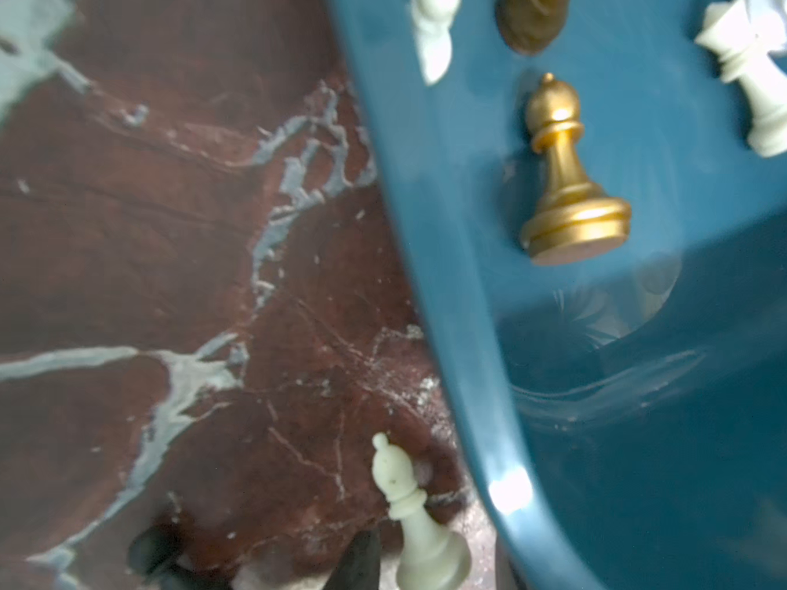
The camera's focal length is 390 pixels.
- fingertip aim correction toward the white bishop at pixel <422, 522>: Left 0.004 m / up 0.003 m
- camera-to-white bishop at pixel <422, 522> distance: 0.097 m
